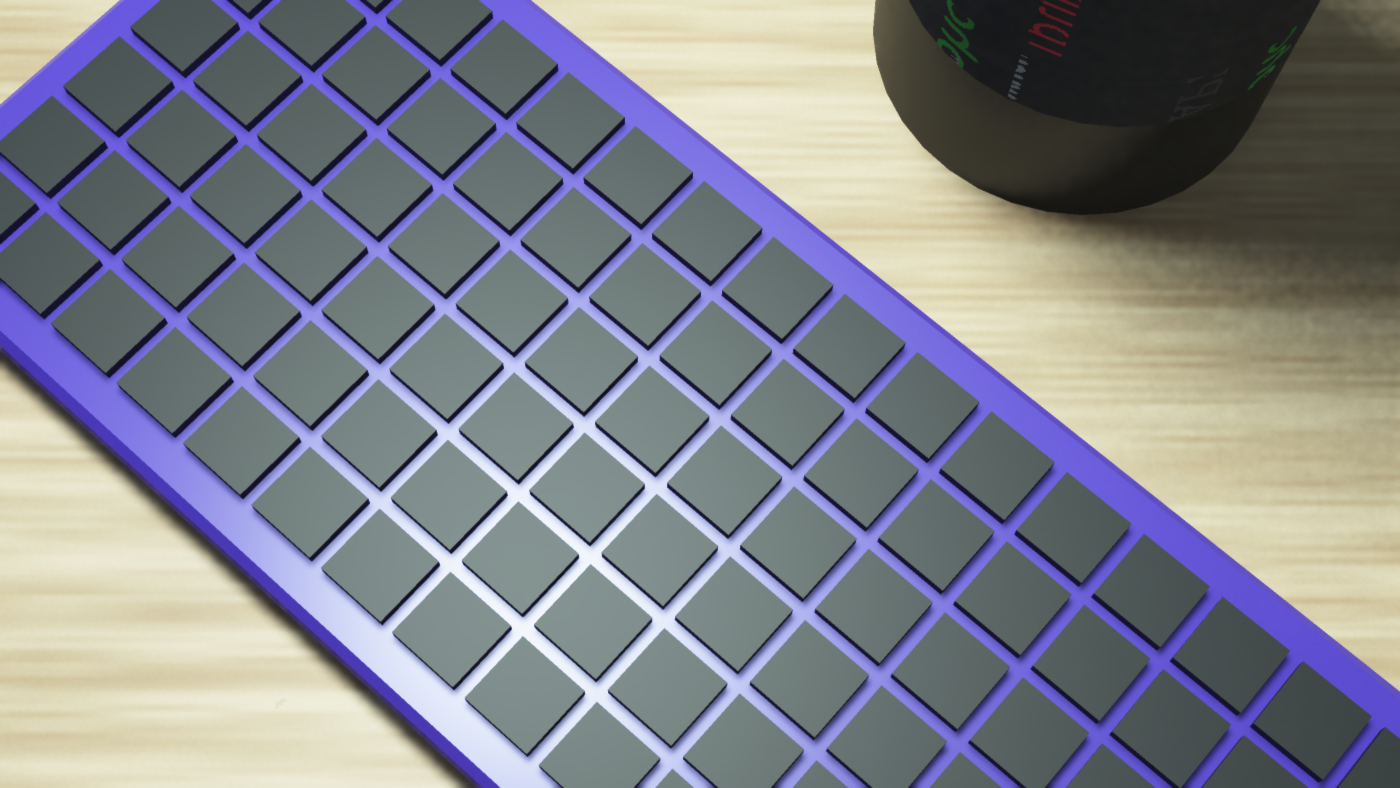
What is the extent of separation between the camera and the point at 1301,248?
0.451m

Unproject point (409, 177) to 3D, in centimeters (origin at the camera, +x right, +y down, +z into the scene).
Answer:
(-6.0, -4.5, 43.4)

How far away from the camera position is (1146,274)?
44.8 centimetres

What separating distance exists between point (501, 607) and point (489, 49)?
12.1 centimetres

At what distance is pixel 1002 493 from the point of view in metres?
0.412

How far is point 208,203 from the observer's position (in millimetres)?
431

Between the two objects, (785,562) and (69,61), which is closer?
(785,562)

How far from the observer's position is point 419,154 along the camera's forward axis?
0.436 m

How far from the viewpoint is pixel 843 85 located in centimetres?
46.3

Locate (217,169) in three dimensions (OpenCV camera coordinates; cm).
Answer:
(-10.0, -4.7, 43.7)

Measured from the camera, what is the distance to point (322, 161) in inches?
17.12

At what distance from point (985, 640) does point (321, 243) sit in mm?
155

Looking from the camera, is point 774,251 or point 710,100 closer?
point 774,251

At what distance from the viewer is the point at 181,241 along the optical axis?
1.403ft

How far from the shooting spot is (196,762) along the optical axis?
407mm

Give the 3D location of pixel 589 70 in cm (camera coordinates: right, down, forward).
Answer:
(-2.3, -6.9, 44.7)

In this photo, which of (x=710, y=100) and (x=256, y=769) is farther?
(x=710, y=100)

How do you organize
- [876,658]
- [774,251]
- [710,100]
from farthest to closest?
[710,100] → [774,251] → [876,658]

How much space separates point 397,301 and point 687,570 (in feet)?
0.265

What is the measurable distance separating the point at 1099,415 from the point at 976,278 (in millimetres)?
39

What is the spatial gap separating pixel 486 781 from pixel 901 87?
0.171m

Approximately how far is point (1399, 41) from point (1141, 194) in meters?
0.075

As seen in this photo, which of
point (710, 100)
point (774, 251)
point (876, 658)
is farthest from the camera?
point (710, 100)
